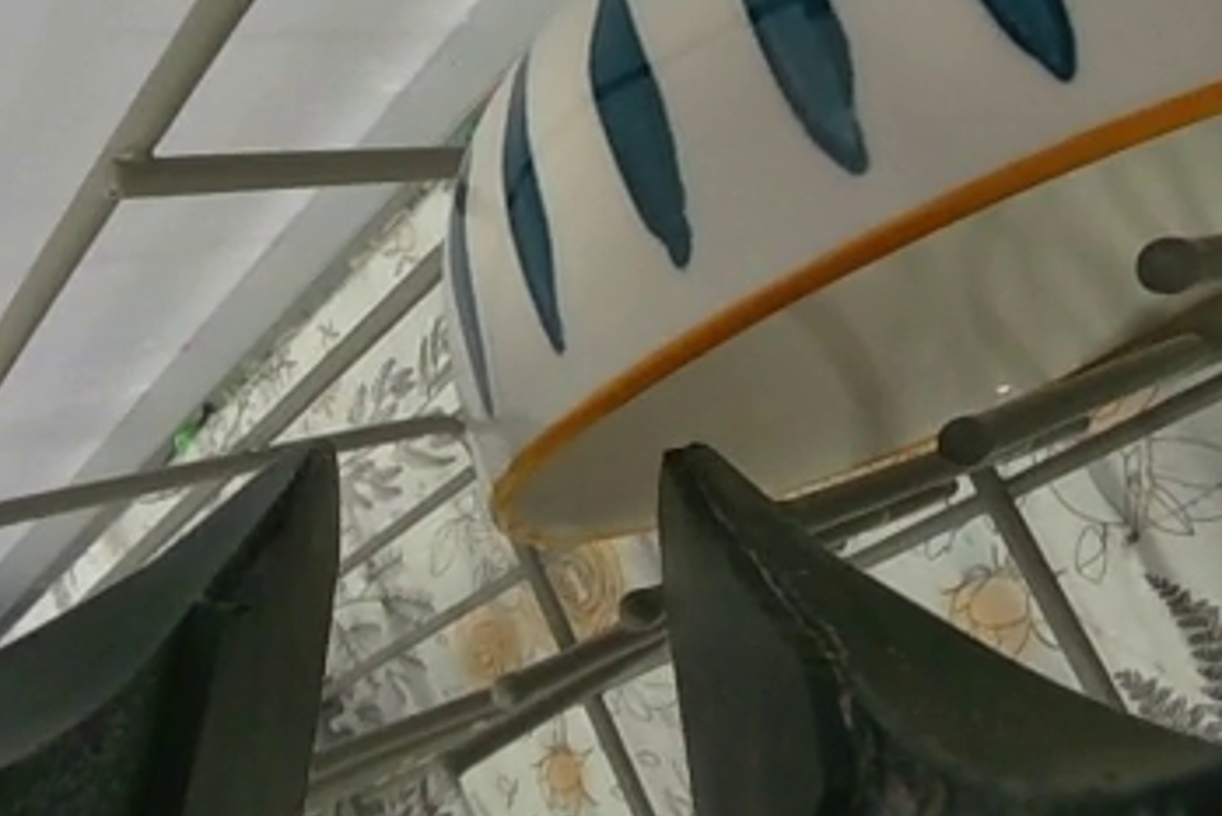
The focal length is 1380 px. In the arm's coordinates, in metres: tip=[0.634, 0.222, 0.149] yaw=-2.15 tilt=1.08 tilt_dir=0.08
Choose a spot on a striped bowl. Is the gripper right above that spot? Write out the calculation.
Striped bowl: at (817, 187)
Spot straight below the gripper: (637, 454)
Error right in the picture ≈ 0.047 m
Error up in the picture ≈ 0.033 m
Picture right, in the arm's axes = (cos(yaw), sin(yaw)) = (cos(-2.15), sin(-2.15)) = (-0.547, -0.837)
Picture up, in the arm's axes = (-sin(yaw), cos(yaw)) = (0.837, -0.547)
Move = error right × picture right + error up × picture up = 0.047 × (-0.547, -0.837) + 0.033 × (0.837, -0.547) = (0.002, -0.057) m
Target = tip + move = (0.634, 0.222) + (0.002, -0.057) = (0.636, 0.165) m
Distance to move = √(0.002² + (-0.057)²) = 0.057 m
Lined up (within 0.02 m)? 0.057 ≥ 0.02, so no
